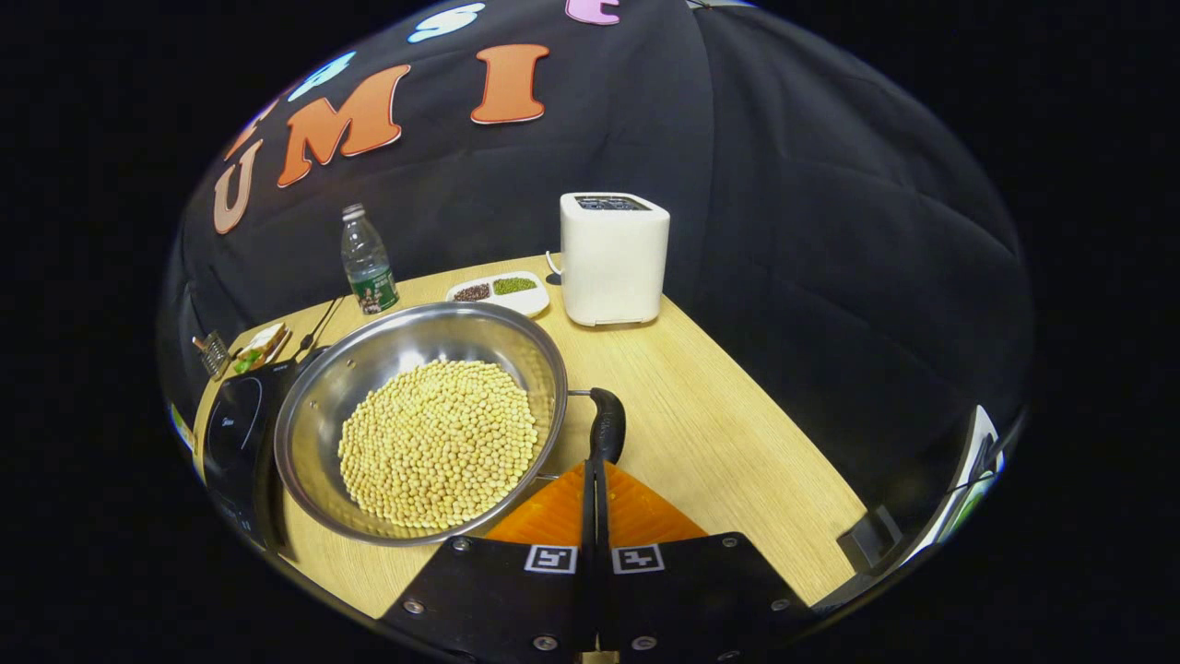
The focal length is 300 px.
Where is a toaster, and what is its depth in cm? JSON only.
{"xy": [612, 222], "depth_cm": 26.9}
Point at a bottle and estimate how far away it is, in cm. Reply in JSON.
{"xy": [362, 247], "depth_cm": 25.0}
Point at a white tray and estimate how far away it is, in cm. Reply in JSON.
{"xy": [526, 302], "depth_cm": 38.6}
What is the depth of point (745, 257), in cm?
60.1
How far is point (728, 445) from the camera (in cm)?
20.4
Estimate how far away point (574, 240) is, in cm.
28.5
